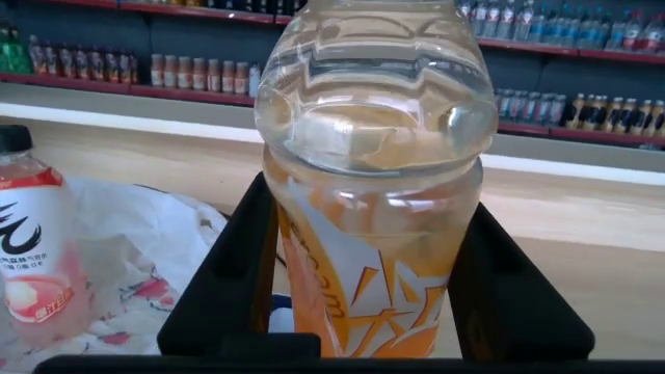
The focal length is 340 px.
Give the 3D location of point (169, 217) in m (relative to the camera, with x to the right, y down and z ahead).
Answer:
(-0.206, 0.038, 0.436)

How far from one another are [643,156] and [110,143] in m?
0.844

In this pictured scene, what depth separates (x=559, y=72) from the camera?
1.616m

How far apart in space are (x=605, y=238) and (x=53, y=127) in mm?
950

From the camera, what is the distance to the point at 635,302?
0.464m

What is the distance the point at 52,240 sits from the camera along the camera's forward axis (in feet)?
0.953

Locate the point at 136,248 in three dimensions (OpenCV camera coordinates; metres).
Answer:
(-0.243, 0.076, 0.425)

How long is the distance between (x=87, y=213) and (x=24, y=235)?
0.135 m

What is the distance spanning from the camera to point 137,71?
1.611 m

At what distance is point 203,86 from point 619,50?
182.0 centimetres

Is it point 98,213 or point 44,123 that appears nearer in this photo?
point 98,213

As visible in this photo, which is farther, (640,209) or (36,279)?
(640,209)

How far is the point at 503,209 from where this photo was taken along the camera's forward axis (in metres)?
0.567

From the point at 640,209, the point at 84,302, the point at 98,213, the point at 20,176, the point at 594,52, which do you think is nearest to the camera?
the point at 20,176

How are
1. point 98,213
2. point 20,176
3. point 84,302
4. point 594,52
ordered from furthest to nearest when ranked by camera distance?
point 594,52 > point 98,213 > point 84,302 > point 20,176

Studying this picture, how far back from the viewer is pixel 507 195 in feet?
1.823

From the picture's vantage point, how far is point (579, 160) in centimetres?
46.7

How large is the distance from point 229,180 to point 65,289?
1.001 ft

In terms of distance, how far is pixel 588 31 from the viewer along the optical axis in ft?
4.640

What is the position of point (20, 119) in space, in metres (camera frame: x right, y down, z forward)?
(-0.514, -0.113, 0.563)

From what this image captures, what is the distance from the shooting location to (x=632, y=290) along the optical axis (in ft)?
1.596

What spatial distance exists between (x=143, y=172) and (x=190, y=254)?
0.264m

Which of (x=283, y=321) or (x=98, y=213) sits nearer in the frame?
(x=283, y=321)
